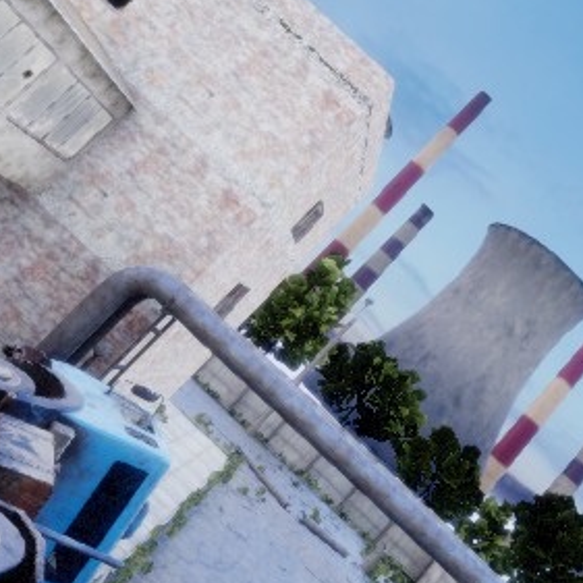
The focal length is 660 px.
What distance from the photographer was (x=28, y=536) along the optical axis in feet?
25.8

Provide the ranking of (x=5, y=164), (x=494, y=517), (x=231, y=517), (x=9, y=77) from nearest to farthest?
(x=5, y=164)
(x=9, y=77)
(x=231, y=517)
(x=494, y=517)

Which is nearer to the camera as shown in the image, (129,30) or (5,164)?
(5,164)

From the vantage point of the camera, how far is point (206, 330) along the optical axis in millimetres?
13856

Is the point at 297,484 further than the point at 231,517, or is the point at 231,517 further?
the point at 297,484

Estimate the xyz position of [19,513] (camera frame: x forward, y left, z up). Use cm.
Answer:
(796, 286, -239)

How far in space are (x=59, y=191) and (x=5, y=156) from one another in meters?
2.22

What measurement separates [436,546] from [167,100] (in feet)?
39.1

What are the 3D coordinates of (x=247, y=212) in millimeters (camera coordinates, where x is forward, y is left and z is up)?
(16288, 926, 1937)

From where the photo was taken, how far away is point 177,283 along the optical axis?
14154 millimetres

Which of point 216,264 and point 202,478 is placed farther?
point 202,478

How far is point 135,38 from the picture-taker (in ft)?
55.5

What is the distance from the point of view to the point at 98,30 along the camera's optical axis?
55.8 ft

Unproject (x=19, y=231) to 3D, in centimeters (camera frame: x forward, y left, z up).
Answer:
(1662, 610, 145)

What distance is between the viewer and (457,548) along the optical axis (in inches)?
517

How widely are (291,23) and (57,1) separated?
20.1 ft

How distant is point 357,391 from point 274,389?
32865 mm

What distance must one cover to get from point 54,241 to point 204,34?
6159mm

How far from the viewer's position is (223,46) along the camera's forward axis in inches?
660

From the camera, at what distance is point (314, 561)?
27.3 meters

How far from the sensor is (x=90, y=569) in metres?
11.9

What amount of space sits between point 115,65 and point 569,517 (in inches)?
1087

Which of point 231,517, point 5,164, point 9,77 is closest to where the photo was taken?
point 5,164
